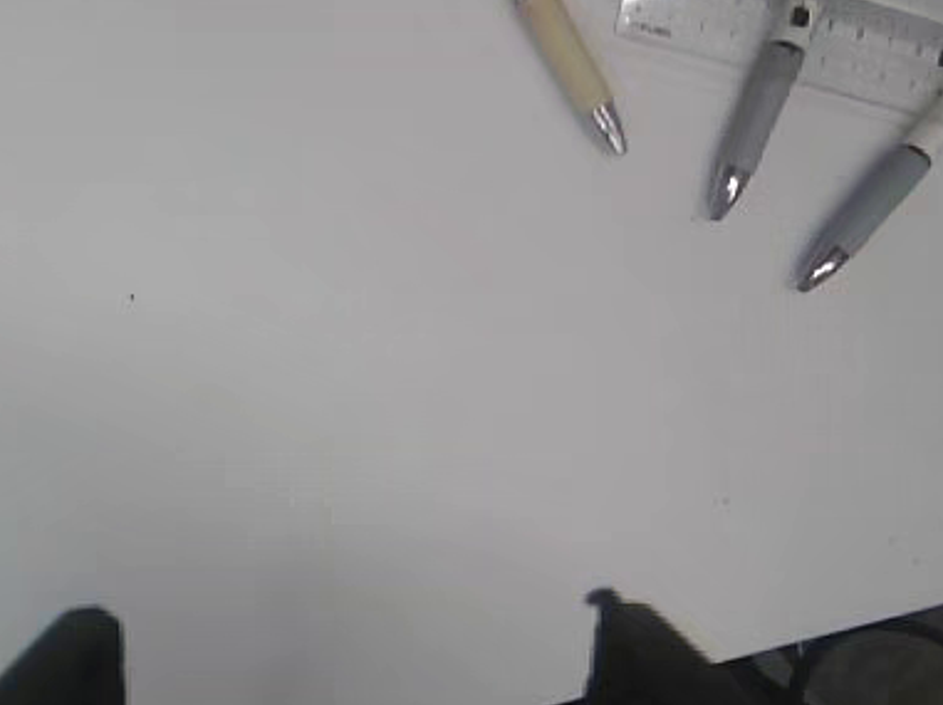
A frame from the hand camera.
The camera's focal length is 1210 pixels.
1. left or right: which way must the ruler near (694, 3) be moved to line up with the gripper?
left
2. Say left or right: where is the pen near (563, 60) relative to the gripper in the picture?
right
